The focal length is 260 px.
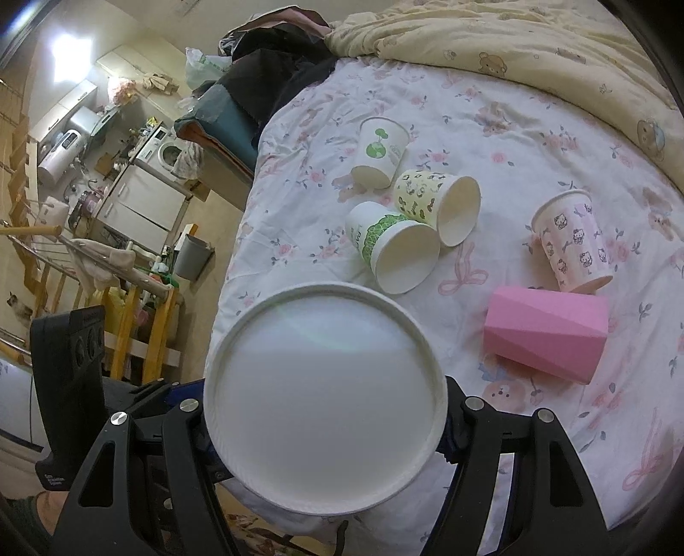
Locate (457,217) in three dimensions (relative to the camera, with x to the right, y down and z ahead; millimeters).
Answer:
(119, -64, 222)

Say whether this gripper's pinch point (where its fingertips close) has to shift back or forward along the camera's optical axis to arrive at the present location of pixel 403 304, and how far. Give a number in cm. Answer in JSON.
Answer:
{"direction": "forward", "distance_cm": 11.7}

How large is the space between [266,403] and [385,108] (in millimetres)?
489

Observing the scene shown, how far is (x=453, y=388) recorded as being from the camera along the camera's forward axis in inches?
3.27

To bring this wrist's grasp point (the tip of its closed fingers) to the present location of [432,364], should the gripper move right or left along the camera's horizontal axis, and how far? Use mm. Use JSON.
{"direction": "right", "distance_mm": 31}

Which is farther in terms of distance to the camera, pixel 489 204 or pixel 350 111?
pixel 350 111

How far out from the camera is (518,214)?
0.210 m

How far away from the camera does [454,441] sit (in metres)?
0.061

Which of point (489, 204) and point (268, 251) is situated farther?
point (268, 251)

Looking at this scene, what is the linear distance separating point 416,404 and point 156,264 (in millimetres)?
2425

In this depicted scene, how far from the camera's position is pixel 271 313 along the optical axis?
3.20 inches

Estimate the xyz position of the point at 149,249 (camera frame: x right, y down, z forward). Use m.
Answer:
(-1.657, -0.318, 1.980)

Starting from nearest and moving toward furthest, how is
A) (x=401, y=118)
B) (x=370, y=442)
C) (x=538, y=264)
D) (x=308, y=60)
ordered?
(x=370, y=442), (x=538, y=264), (x=401, y=118), (x=308, y=60)

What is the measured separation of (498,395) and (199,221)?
218.4cm

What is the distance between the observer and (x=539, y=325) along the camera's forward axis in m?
0.131

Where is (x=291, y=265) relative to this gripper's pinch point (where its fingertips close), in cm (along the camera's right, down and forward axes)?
(-5.3, -6.2, 21.6)

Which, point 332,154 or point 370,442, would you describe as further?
point 332,154

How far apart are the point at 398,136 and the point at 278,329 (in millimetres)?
307

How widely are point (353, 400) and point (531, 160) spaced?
12.73 inches

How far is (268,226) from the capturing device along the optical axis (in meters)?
0.379

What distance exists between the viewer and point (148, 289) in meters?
1.268

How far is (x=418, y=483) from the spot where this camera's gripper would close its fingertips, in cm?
14.2

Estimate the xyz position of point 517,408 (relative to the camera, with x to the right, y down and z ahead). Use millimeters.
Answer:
(141, 94, 146)

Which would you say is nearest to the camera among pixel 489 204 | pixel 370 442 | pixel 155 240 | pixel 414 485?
pixel 370 442

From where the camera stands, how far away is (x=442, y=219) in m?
0.211

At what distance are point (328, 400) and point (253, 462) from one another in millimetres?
31

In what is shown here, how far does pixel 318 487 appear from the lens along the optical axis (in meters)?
0.061
